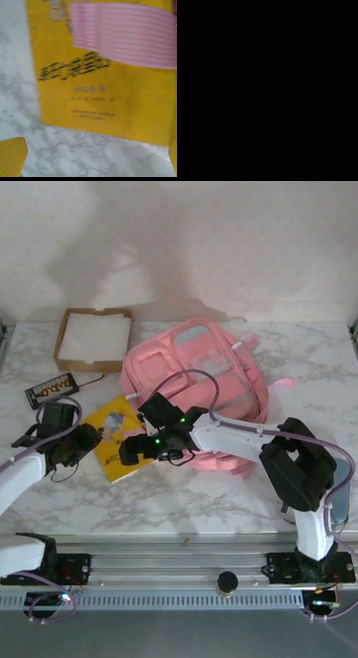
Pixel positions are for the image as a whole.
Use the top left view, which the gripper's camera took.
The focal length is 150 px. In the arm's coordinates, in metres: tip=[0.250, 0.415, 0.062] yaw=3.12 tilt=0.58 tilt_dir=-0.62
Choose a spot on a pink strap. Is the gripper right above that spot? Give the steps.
Pink strap: at (127, 35)
Going straight down, the gripper lands at: (117, 128)
Error right in the image: about 0.018 m
Error up in the image: about 0.067 m
Image right, in the arm's axes = (cos(yaw), sin(yaw)) = (cos(3.12), sin(3.12)) = (-1.000, 0.022)
Image up, in the arm's axes = (-sin(yaw), cos(yaw)) = (-0.022, -1.000)
Move = error right * image right + error up * image up = 0.018 * (-1.000, 0.022) + 0.067 * (-0.022, -1.000) = (-0.019, -0.067) m
New position = tip + move = (0.250, 0.415) + (-0.019, -0.067) = (0.231, 0.348) m
Distance to move = sqrt((-0.019)^2 + (-0.067)^2) = 0.070 m
Lined up (within 0.02 m)? 0.070 >= 0.02, so no
